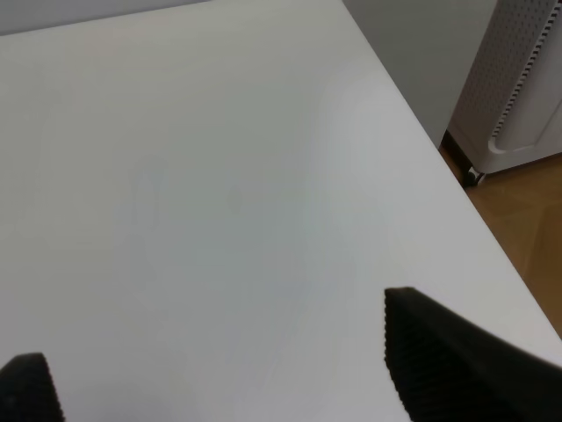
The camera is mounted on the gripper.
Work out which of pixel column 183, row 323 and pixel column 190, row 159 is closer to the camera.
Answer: Pixel column 183, row 323 is the nearer one.
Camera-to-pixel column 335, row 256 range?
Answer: I'd say 34.9 cm.
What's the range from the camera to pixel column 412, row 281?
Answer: It's roughly 33.4 cm from the lens.
